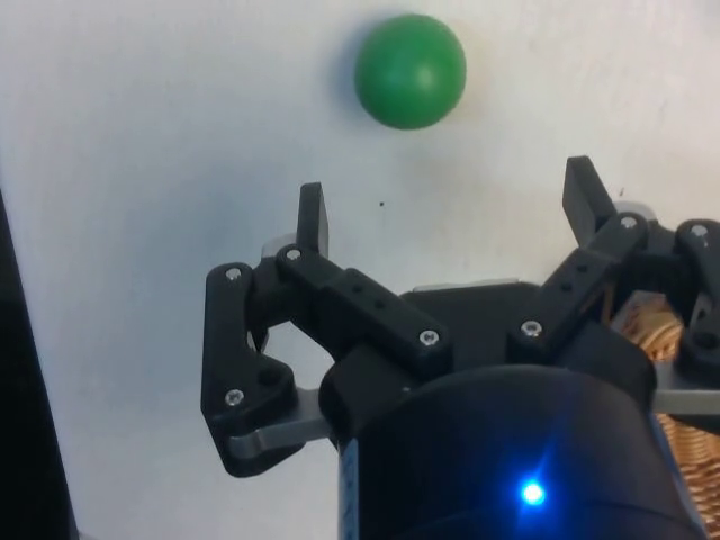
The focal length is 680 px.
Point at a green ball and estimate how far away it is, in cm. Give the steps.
Location: (411, 70)
Edge pixels: (354, 72), (466, 72)
Size in pixels = 466 − 354 = 112 px
Actual size ≈ 4.3 cm
Distance = focal length × actual size ÷ size in pixels = 680 × 4.3 ÷ 112 = 26.1 cm
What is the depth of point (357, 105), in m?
0.30
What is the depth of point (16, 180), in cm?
33.0
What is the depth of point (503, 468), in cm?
10.3
